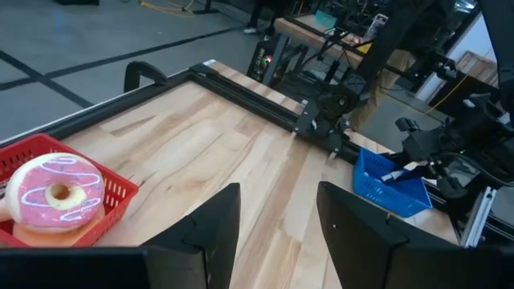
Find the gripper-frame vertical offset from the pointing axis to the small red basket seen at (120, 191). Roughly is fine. Down by 11 centimetres
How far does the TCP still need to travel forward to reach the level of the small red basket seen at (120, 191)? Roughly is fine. 19 centimetres
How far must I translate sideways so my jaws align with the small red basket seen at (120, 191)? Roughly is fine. Left by 18 centimetres
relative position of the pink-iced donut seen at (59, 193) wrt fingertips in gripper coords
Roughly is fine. Left by 22 centimetres, down by 8 centimetres, forward by 14 centimetres
